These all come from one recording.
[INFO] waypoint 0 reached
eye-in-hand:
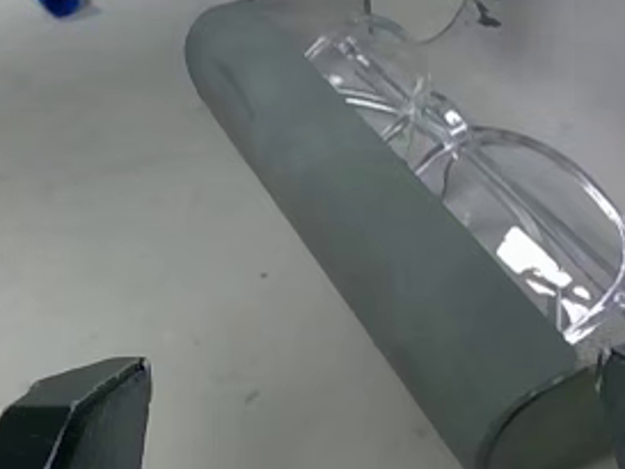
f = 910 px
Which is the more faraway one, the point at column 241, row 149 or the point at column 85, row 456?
The point at column 241, row 149.
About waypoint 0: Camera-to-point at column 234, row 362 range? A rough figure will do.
0.15 metres.
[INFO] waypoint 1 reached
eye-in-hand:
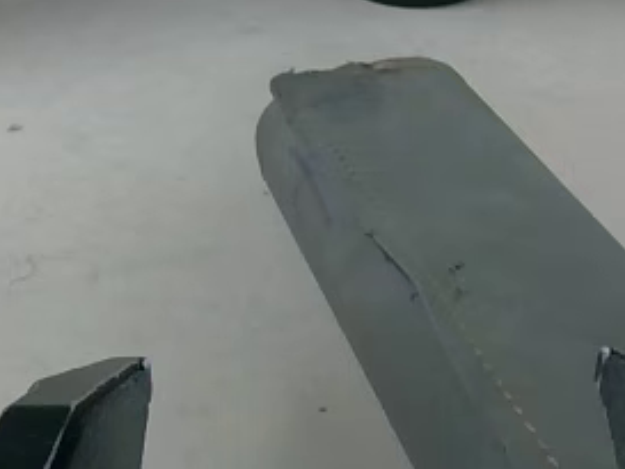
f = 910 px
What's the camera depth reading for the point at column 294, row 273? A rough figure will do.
0.18 metres.
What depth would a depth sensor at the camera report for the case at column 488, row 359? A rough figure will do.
0.12 metres.
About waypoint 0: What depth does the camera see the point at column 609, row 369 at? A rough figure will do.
0.11 metres.
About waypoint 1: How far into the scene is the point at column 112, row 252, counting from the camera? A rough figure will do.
0.18 metres.
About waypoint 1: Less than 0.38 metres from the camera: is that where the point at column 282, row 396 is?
Yes.
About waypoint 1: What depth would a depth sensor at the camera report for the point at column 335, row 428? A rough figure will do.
0.15 metres.
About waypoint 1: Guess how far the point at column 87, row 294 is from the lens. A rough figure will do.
0.17 metres.
